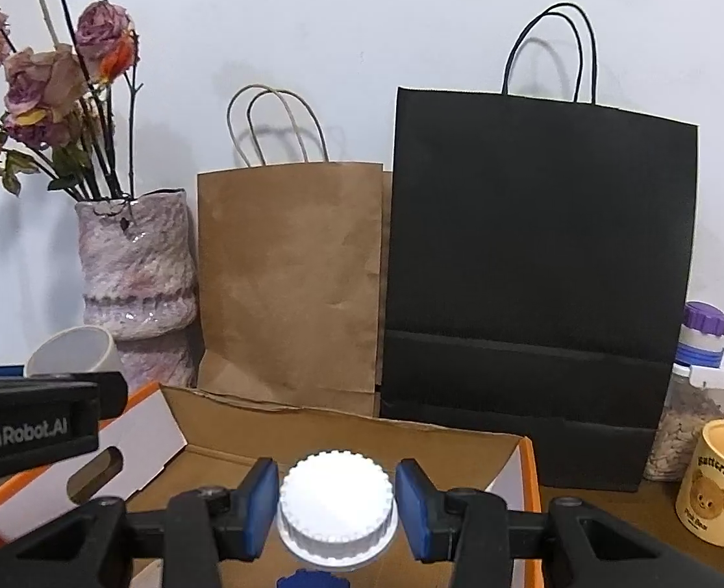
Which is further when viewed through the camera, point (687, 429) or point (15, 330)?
point (15, 330)

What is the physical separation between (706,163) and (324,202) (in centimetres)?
40.3

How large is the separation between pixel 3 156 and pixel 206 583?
1.764ft

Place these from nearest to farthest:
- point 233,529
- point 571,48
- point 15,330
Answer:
point 233,529 → point 571,48 → point 15,330

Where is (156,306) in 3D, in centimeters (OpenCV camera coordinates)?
(-21.0, 0.9, 46.3)

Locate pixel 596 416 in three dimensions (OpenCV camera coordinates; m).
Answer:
(0.203, 0.099, 0.370)

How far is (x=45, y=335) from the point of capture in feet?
2.142

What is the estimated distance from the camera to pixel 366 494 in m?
0.131

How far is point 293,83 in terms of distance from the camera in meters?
0.482

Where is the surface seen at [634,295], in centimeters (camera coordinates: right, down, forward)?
(21.8, -0.5, 34.4)

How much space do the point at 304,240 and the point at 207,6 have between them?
32.1 cm

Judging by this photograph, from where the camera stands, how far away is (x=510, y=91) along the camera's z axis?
0.435 m

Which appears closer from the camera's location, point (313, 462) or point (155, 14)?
point (313, 462)

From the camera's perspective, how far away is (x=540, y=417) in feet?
1.259

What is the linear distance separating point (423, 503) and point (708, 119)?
0.513 meters

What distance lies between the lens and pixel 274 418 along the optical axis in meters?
0.393

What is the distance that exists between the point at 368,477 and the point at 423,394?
0.900 ft

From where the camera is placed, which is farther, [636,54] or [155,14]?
[155,14]

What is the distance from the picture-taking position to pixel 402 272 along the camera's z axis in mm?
389

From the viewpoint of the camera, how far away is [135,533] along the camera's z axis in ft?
0.259

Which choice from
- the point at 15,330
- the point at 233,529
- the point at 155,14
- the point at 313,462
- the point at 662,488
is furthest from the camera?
the point at 15,330

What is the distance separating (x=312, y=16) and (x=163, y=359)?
409mm

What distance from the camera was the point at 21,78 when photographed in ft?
1.004
